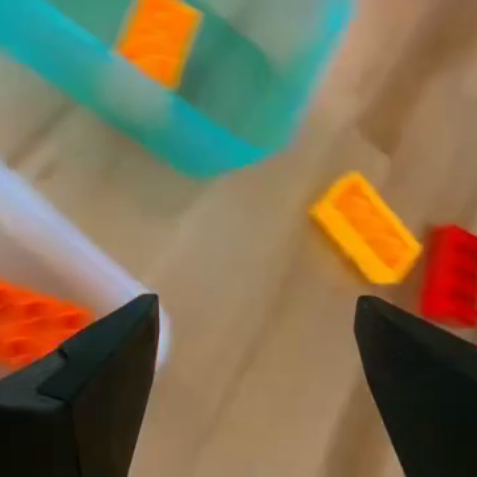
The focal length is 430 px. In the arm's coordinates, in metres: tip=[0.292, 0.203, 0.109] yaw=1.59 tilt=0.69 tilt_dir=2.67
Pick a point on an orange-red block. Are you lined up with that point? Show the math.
Orange-red block: pixel (8, 323)
Where the gripper would land if lowered straight down: (160, 335)
Gap right in the image ≈ -0.069 m
Gap up in the image ≈ 0.002 m
Image right, in the arm's axes = (cos(yaw), sin(yaw)) = (cos(1.59), sin(1.59)) = (-0.019, 1.000)
Image up, in the arm's axes = (-sin(yaw), cos(yaw)) = (-1.000, -0.019)
Move = gap right × image right + gap up × image up = -0.069 × (-0.019, 1.000) + 0.002 × (-1.000, -0.019) = (-0.001, -0.069) m
New position = tip + move = (0.292, 0.203) + (-0.001, -0.069) = (0.291, 0.134) m
Length of the move = √((-0.001)² + (-0.069)²) = 0.069 m
Lined up (within 0.02 m)? 0.069 ≥ 0.02, so no
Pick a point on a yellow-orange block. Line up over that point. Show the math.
Yellow-orange block: pixel (353, 213)
Where the gripper would land if lowered straight down: (160, 335)
Gap right in the image ≈ 0.110 m
Gap up in the image ≈ 0.072 m
Image right, in the arm's axes = (cos(yaw), sin(yaw)) = (cos(1.59), sin(1.59)) = (-0.019, 1.000)
Image up, in the arm's axes = (-sin(yaw), cos(yaw)) = (-1.000, -0.019)
Move = gap right × image right + gap up × image up = 0.110 × (-0.019, 1.000) + 0.072 × (-1.000, -0.019) = (-0.074, 0.109) m
New position = tip + move = (0.292, 0.203) + (-0.074, 0.109) = (0.218, 0.312) m
Length of the move = √((-0.074)² + 0.109²) = 0.132 m
Lined up to begin with (within 0.02 m)? 0.132 ≥ 0.02, so no
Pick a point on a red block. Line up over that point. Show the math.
Red block: pixel (456, 247)
Where the gripper would land if lowered straight down: (160, 335)
Gap right in the image ≈ 0.195 m
Gap up in the image ≈ 0.058 m
Image right, in the arm's axes = (cos(yaw), sin(yaw)) = (cos(1.59), sin(1.59)) = (-0.019, 1.000)
Image up, in the arm's axes = (-sin(yaw), cos(yaw)) = (-1.000, -0.019)
Move = gap right × image right + gap up × image up = 0.195 × (-0.019, 1.000) + 0.058 × (-1.000, -0.019) = (-0.062, 0.194) m
New position = tip + move = (0.292, 0.203) + (-0.062, 0.194) = (0.230, 0.397) m
Length of the move = √((-0.062)² + 0.194²) = 0.204 m
Lined up to begin with (within 0.02 m)? 0.204 ≥ 0.02, so no
